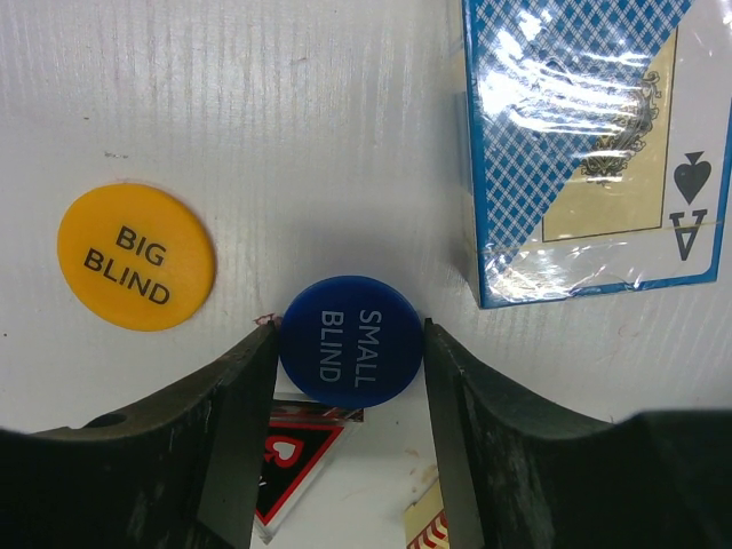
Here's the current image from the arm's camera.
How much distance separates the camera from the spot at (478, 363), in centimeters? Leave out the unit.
10.7

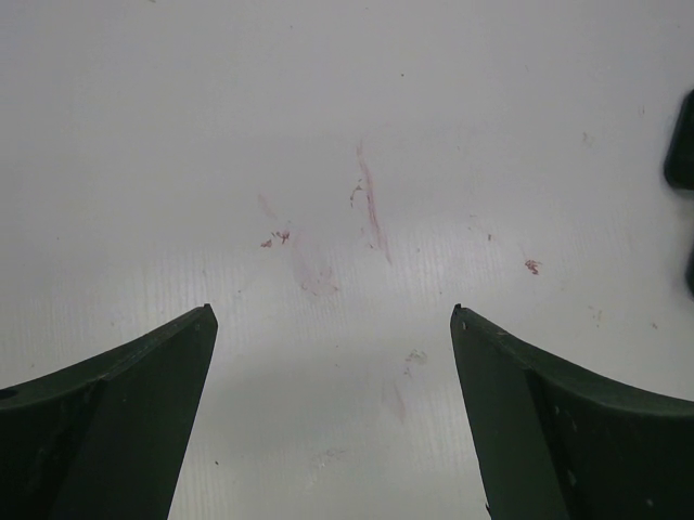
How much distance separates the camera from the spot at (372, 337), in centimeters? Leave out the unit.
34.9

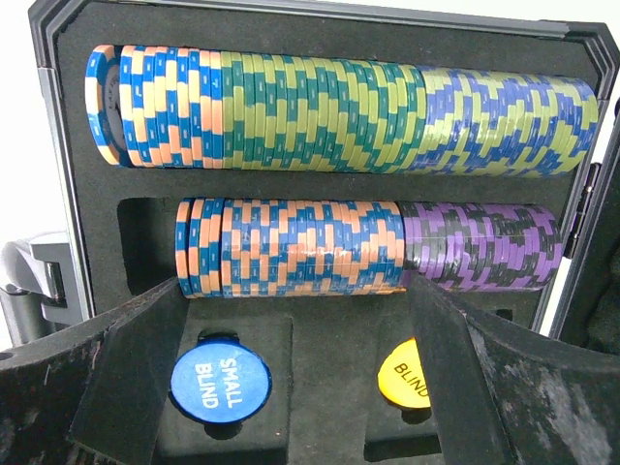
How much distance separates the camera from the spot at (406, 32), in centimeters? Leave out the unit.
13.4

